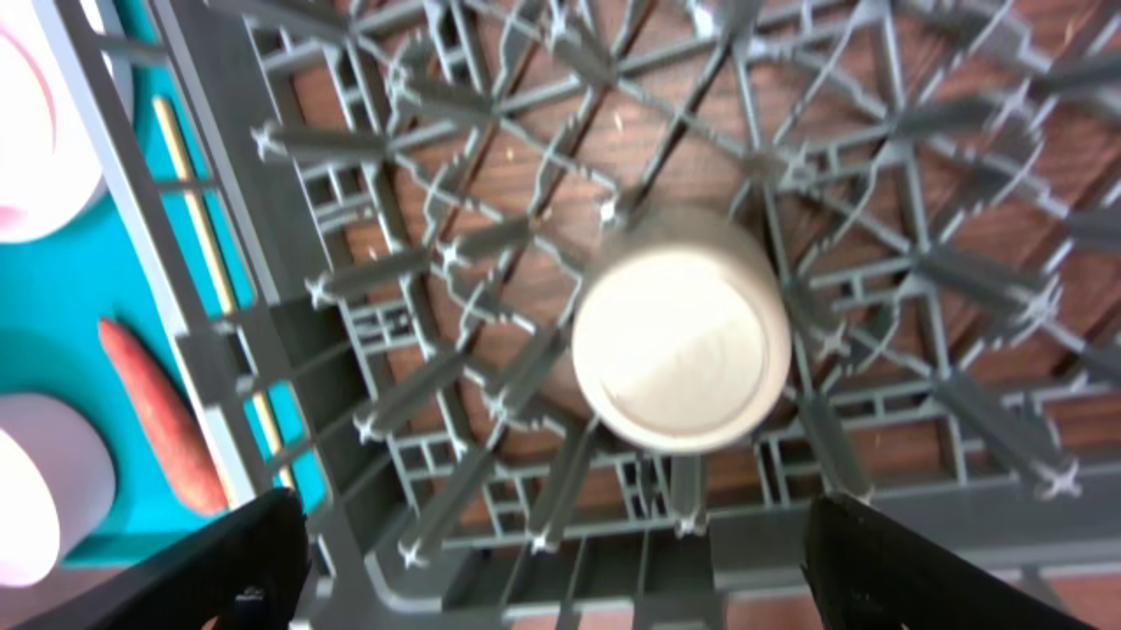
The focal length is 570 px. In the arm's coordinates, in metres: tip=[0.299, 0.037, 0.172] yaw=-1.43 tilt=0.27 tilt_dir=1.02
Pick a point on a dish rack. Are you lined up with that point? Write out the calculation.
Dish rack: pixel (640, 562)
Where the gripper would land: (601, 388)
Gap right in the picture ≈ 0.010 m
Gap up in the picture ≈ -0.117 m
Picture right, in the arm's axes = (cos(yaw), sin(yaw)) = (cos(-1.43), sin(-1.43)) = (0.140, -0.990)
Picture up, in the arm's axes = (-sin(yaw), cos(yaw)) = (0.990, 0.140)
Move = gap right · picture right + gap up · picture up = 0.010 · (0.140, -0.990) + (-0.117) · (0.990, 0.140) = (-0.114, -0.026) m
New position = tip + move = (0.299, 0.037) + (-0.114, -0.026) = (0.185, 0.011) m
Length of the move = √((-0.114)² + (-0.026)²) = 0.117 m
Lined up (within 0.02 m)? 0.117 ≥ 0.02, so no
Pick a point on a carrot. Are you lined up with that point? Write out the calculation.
Carrot: pixel (172, 431)
Where the gripper would land: (601, 388)
Gap right in the picture ≈ -0.258 m
Gap up in the picture ≈ -0.092 m
Picture right, in the arm's axes = (cos(yaw), sin(yaw)) = (cos(-1.43), sin(-1.43)) = (0.140, -0.990)
Picture up, in the arm's axes = (-sin(yaw), cos(yaw)) = (0.990, 0.140)
Move = gap right · picture right + gap up · picture up = -0.258 · (0.140, -0.990) + (-0.092) · (0.990, 0.140) = (-0.127, 0.243) m
New position = tip + move = (0.299, 0.037) + (-0.127, 0.243) = (0.172, 0.280) m
Length of the move = √((-0.127)² + 0.243²) = 0.274 m
Lined up (within 0.02 m)? 0.274 ≥ 0.02, so no
